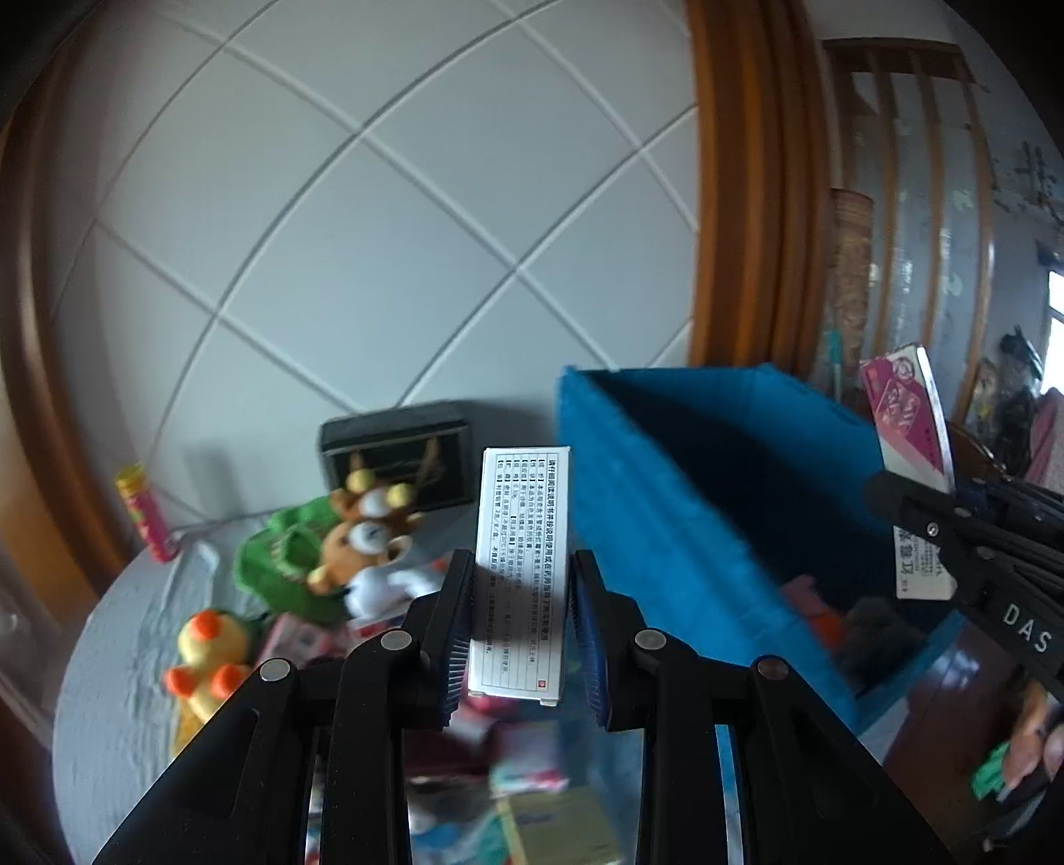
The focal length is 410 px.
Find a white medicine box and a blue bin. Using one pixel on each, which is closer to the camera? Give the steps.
White medicine box: pixel (521, 573), depth ≈ 10.8 cm
Blue bin: pixel (699, 506), depth ≈ 29.1 cm
Depths: 10.8 < 29.1
Closer to the camera: white medicine box
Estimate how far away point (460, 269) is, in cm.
72.1
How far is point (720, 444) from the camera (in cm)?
71.1
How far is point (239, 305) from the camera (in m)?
0.584
